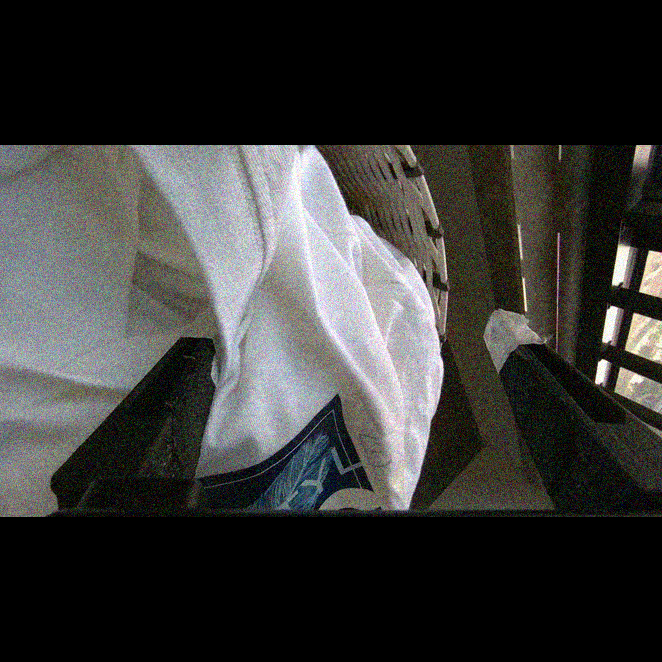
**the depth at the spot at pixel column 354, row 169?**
About 20.7 cm

